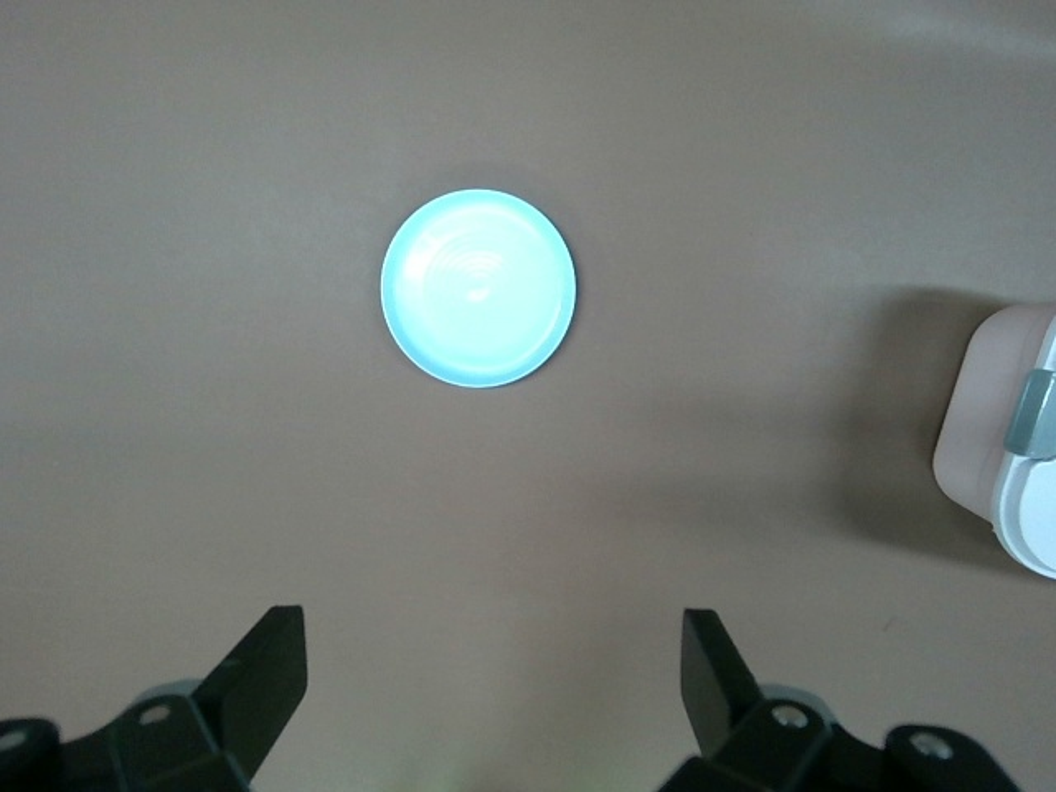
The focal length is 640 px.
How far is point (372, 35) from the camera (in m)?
0.59
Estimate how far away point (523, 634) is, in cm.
67.2
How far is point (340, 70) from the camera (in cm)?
59.9
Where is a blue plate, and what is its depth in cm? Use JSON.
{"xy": [479, 276], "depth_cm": 61.3}
